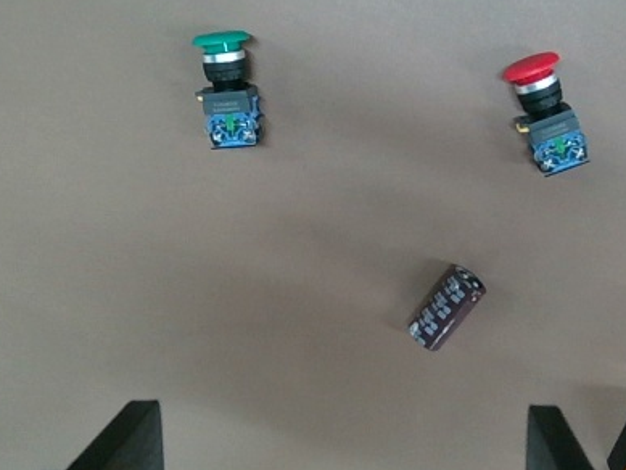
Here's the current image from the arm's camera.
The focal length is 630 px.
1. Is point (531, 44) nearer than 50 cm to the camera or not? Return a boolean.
True
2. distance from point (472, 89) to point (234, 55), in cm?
They're about 16.6 cm apart.
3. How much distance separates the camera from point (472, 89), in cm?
Its depth is about 42.6 cm.
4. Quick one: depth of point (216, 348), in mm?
About 536 mm from the camera.
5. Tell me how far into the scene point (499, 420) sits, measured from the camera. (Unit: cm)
It's about 51.1 cm away.
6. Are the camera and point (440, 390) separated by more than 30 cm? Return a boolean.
True
